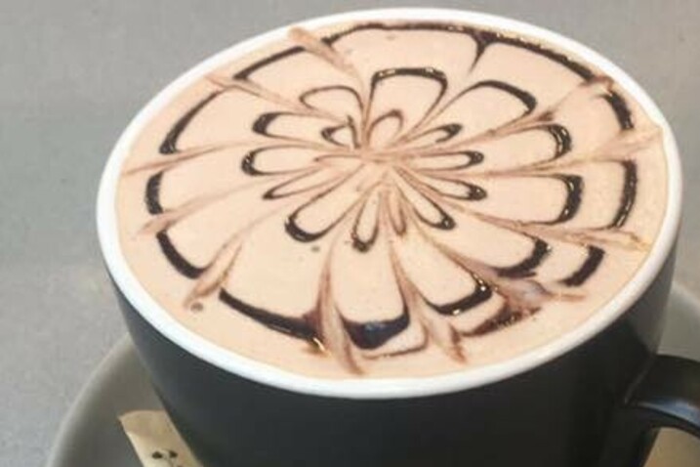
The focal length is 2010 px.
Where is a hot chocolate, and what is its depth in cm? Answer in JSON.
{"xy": [393, 200], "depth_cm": 33.0}
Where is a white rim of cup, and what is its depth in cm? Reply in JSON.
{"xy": [385, 384], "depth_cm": 29.9}
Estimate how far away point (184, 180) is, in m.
0.336
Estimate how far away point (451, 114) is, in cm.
34.7
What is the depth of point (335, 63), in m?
0.361
